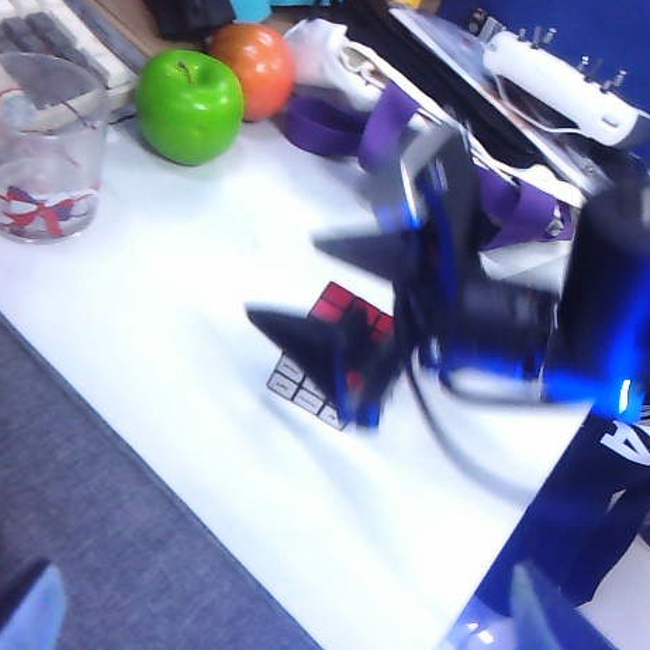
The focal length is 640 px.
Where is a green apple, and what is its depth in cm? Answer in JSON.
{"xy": [187, 93], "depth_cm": 45.8}
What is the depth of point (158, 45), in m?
0.546
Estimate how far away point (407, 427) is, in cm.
42.7
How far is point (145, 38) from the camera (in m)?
0.545
